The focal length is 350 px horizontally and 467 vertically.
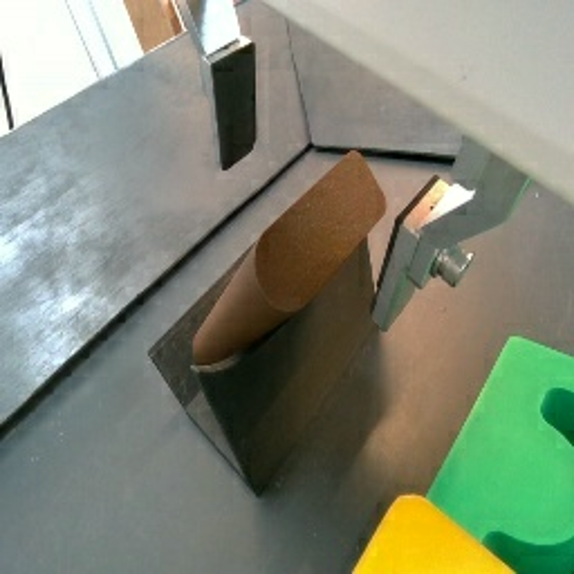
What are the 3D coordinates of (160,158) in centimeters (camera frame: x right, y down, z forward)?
(-13.9, -11.4, 40.5)

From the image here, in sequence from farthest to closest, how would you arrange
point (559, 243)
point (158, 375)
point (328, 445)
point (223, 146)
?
point (158, 375) > point (559, 243) > point (328, 445) > point (223, 146)

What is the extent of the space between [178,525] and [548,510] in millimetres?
172

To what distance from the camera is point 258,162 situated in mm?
445

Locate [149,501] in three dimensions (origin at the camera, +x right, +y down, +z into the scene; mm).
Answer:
(-80, 96, 211)

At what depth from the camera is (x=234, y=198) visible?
420 mm

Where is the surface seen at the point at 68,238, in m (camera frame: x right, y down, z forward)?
(-0.215, -0.038, 0.353)

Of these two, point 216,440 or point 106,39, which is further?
point 106,39

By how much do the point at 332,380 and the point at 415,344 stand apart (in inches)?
2.16

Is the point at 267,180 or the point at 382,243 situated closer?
the point at 382,243

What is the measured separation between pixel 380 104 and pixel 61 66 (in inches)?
16.47

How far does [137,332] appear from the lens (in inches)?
13.07

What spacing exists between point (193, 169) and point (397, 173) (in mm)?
230

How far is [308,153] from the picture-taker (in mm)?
469

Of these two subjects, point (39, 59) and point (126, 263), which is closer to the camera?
point (126, 263)

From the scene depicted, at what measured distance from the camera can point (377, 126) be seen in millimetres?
396

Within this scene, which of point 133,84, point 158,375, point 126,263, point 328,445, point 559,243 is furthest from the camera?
point 133,84

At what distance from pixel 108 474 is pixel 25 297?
0.18 meters

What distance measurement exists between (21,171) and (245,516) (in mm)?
355

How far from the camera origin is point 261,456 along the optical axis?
7.26 inches

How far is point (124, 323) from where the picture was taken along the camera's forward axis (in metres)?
0.35

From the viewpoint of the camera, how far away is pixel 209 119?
0.44 metres

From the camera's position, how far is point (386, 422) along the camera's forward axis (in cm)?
19.3
